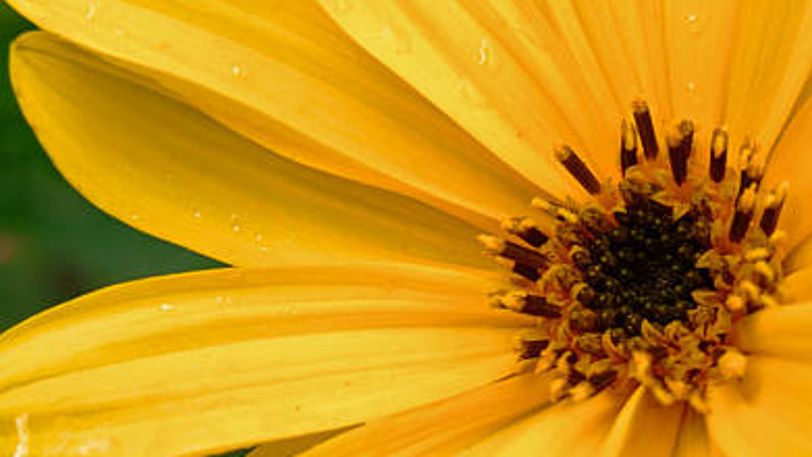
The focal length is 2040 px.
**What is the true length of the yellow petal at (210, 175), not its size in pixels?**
1.1in

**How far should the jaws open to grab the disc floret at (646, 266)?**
0.7in

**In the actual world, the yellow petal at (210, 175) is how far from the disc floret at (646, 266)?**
1.0in

